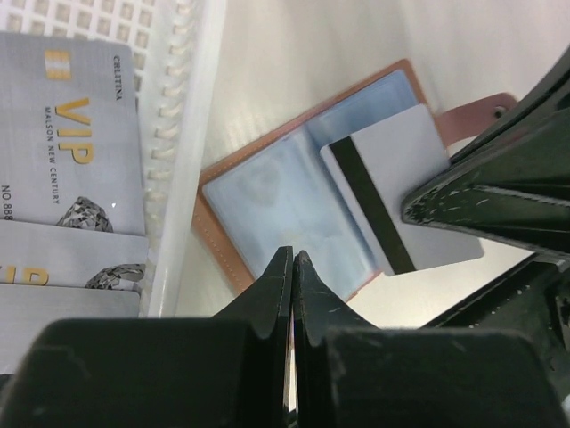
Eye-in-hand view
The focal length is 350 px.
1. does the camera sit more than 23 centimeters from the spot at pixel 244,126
No.
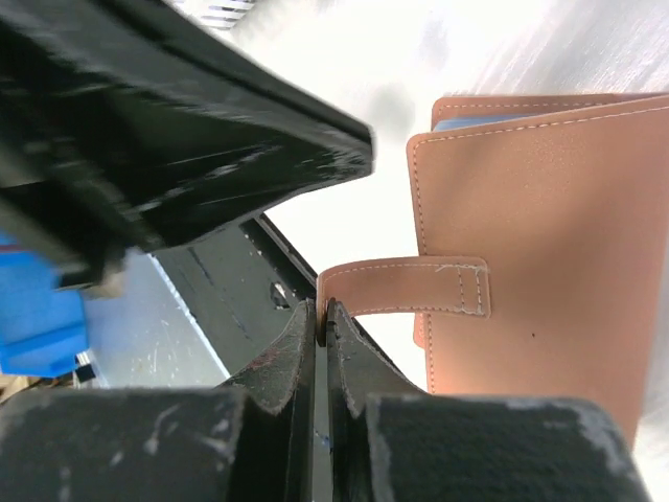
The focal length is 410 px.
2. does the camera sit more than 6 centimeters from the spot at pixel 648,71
Yes.
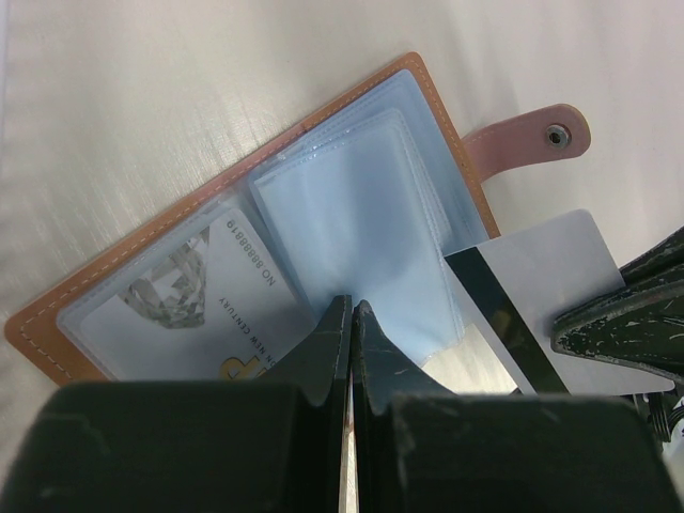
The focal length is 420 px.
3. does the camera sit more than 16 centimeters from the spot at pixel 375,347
No.
